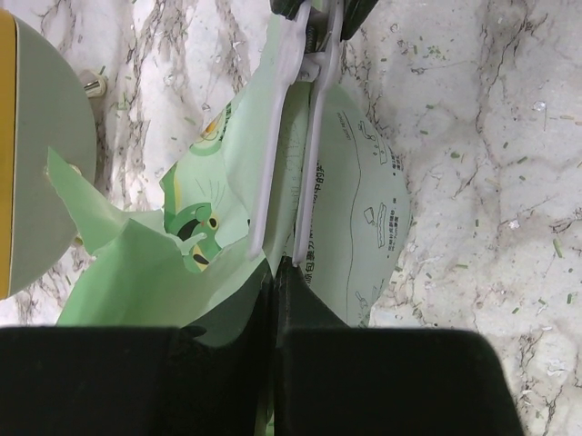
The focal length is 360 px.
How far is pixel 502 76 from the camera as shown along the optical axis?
244mm

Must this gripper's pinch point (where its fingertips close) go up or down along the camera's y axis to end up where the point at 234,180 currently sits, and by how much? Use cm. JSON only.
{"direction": "up", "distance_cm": 3.7}

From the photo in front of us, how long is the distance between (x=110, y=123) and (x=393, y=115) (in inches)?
10.60

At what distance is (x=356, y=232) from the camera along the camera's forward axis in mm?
179

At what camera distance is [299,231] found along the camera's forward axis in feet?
0.411

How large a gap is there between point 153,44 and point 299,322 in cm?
32.8

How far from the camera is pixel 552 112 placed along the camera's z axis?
23.9cm

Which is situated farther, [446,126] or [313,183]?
[446,126]

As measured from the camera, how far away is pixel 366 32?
265mm

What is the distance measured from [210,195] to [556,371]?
0.285m

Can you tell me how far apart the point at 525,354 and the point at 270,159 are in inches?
10.65

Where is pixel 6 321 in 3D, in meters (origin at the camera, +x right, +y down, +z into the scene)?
(-0.369, 0.126, 0.452)

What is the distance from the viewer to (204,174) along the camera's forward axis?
0.685 ft

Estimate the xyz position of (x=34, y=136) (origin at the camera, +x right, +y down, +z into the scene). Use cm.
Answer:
(-20.3, -6.7, 27.4)

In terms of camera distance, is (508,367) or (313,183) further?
(508,367)

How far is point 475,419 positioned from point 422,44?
0.917 feet

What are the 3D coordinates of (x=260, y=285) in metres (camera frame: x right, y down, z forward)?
(-0.010, 0.019, 0.109)

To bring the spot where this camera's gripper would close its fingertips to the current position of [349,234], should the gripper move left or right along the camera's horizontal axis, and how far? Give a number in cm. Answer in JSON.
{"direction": "right", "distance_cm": 3.4}

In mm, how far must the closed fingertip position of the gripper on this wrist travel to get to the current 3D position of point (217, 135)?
89

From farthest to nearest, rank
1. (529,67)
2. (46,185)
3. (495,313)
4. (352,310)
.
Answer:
(46,185) → (495,313) → (529,67) → (352,310)

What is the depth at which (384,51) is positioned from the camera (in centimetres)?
26.3

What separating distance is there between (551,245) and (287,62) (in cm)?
24.5

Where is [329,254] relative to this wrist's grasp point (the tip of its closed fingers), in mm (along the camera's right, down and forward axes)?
(24, -4, 18)

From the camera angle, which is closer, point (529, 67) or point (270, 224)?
point (270, 224)

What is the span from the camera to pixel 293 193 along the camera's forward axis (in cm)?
12.4

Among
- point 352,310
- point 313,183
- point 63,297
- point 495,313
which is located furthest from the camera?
point 63,297

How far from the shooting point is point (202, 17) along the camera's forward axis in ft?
0.989
